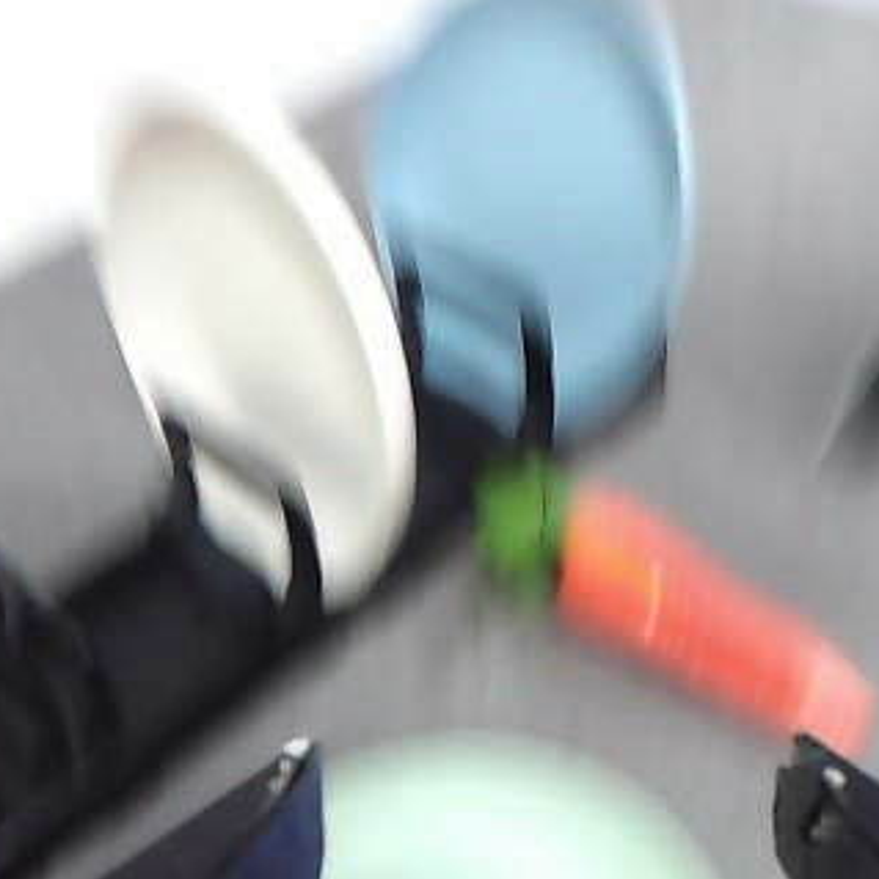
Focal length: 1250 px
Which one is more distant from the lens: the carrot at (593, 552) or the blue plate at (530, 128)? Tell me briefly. Farther: the blue plate
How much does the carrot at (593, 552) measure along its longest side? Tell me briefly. Estimated 19.5 cm.
